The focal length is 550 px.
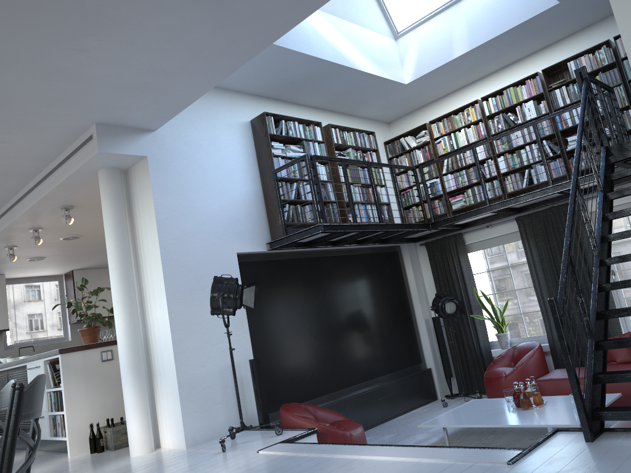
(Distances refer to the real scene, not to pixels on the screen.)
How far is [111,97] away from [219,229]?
6.24 ft

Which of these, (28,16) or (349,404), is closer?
(28,16)

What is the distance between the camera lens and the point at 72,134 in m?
5.69

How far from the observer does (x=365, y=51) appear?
730 centimetres

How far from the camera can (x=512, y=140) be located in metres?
6.84

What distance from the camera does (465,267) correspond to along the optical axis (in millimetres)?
8160

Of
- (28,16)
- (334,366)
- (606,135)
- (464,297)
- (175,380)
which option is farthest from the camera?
(464,297)

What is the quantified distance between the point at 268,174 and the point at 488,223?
343 centimetres

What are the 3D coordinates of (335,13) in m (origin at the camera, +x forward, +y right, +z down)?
(7.01, 0.26, -2.58)

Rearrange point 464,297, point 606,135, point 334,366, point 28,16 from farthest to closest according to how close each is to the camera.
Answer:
point 464,297 → point 334,366 → point 606,135 → point 28,16

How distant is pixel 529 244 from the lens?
7.50 m

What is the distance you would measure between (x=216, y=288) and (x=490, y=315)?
4457 millimetres

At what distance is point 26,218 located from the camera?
23.9 feet

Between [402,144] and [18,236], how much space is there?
19.8ft

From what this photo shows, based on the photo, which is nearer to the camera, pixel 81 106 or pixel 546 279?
pixel 81 106

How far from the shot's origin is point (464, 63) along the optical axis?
7.48 metres

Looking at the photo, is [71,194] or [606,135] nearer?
[606,135]

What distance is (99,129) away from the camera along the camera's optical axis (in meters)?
5.54

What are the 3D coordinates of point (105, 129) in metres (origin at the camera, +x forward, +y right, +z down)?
(5.59, -2.15, -0.87)

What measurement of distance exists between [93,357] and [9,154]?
253cm

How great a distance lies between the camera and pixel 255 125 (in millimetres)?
6975

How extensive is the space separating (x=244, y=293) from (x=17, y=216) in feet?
12.7

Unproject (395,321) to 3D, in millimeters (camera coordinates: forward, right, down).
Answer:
(8203, 1199, 1611)
